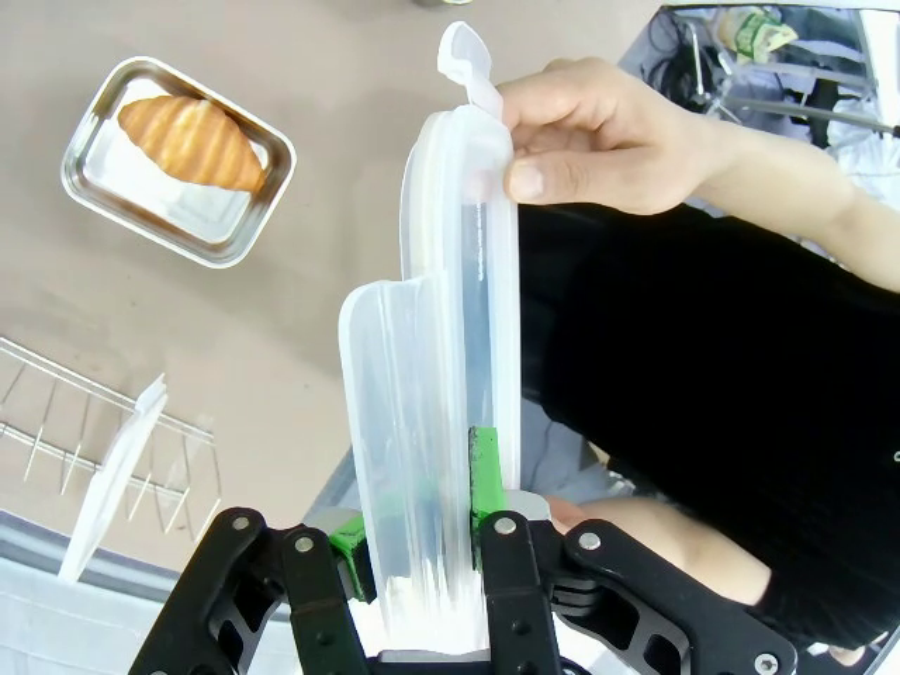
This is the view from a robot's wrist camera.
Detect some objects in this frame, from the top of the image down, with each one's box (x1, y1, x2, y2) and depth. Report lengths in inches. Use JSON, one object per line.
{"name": "metal tray", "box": [60, 56, 295, 269], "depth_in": 14.0}
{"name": "croissant", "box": [118, 96, 263, 191], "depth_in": 13.8}
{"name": "metal wire rack", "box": [0, 338, 222, 541], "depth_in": 15.8}
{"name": "white plastic lid", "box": [58, 375, 167, 582], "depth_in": 13.2}

